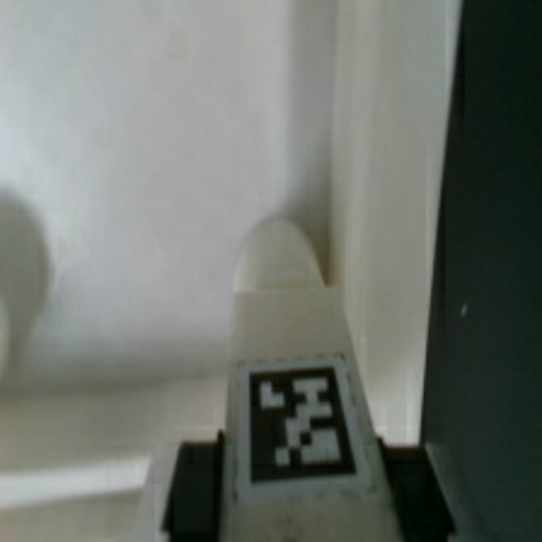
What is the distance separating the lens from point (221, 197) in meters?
0.13

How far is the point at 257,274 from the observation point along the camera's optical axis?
12.8cm

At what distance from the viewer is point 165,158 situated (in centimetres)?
12.9

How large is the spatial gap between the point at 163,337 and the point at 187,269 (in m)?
0.02

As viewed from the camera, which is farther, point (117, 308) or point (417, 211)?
point (117, 308)

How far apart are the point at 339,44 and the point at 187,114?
0.05 metres

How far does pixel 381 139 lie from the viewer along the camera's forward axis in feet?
0.34

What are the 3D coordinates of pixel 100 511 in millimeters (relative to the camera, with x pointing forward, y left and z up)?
(143, 65, -51)

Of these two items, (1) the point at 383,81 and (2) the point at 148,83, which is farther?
(2) the point at 148,83

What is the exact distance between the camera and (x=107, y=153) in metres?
0.13

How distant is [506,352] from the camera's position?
0.16 m

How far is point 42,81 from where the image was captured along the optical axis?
0.12 metres

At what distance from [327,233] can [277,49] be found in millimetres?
40

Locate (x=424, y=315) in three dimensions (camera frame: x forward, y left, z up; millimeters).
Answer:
(118, -46, -9)

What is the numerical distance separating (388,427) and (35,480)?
0.401 ft

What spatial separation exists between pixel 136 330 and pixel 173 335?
0.01m

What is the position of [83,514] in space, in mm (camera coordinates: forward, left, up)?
(143, 71, -52)

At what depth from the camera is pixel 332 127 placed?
0.424 ft

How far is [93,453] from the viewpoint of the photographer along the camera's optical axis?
13.6 cm

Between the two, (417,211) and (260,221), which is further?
(260,221)
